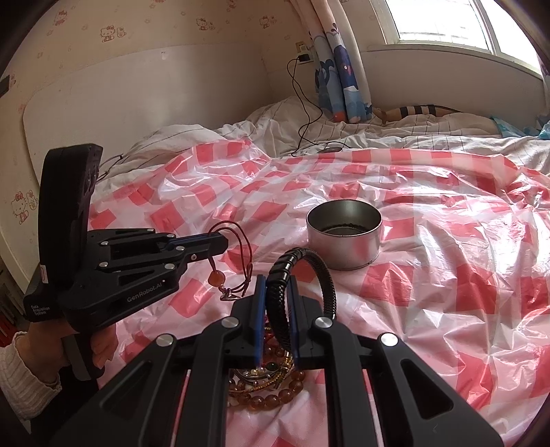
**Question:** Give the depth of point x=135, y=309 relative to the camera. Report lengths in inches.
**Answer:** Approx. 3.9 inches.

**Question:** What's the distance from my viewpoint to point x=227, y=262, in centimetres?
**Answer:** Approx. 32.5 centimetres.

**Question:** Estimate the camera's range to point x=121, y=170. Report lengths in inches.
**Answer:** Approx. 17.1 inches.

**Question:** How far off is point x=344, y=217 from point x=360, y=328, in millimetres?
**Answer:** Approx. 172 millimetres.

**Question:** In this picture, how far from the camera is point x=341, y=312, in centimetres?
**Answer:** Approx. 19.0 centimetres.

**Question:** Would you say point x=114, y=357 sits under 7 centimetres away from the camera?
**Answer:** No.

